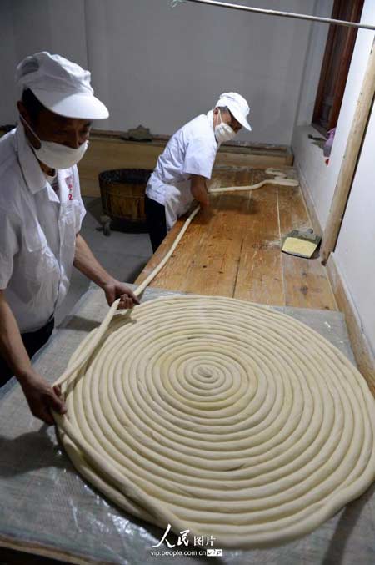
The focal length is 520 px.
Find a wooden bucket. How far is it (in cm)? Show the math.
Position in the image: (124, 198)
Endpoints: (121, 168), (128, 230)
Apparent size = sqrt((128 - 121)^2 + (230 - 168)^2) = 62 px
True size ≈ 49.2 cm
Distance from the camera = focal length * true size / apparent size = 520 * 49.2 / 62 = 412.6 cm
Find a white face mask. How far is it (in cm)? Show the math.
Position in the image: (57, 152)
Endpoints: (20, 117), (79, 160)
Apparent size = sqrt((79 - 20)^2 + (160 - 117)^2) = 73 px
True size ≈ 19.9 cm
Distance from the camera = focal length * true size / apparent size = 520 * 19.9 / 73 = 141.8 cm
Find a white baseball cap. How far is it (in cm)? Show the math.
Position in the image: (60, 86)
Endpoints: (21, 61), (107, 116)
Apparent size = sqrt((107 - 21)^2 + (116 - 61)^2) = 102 px
True size ≈ 26.5 cm
Distance from the camera = focal length * true size / apparent size = 520 * 26.5 / 102 = 135.1 cm
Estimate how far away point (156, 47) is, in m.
4.49
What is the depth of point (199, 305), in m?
1.84
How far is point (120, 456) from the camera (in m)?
1.29
